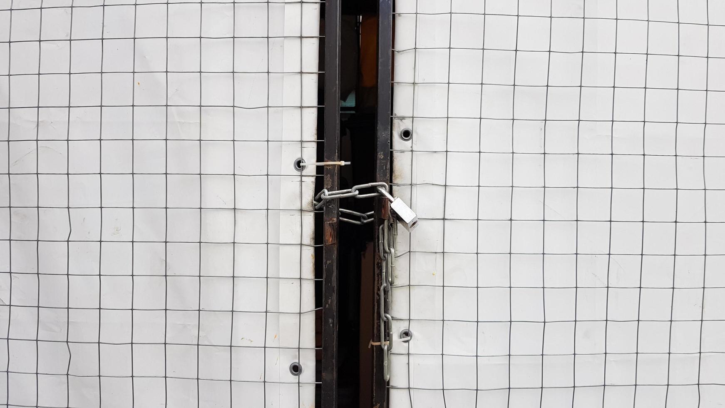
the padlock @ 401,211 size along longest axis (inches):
3.1
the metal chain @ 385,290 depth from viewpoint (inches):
27.2
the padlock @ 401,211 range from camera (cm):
63.8
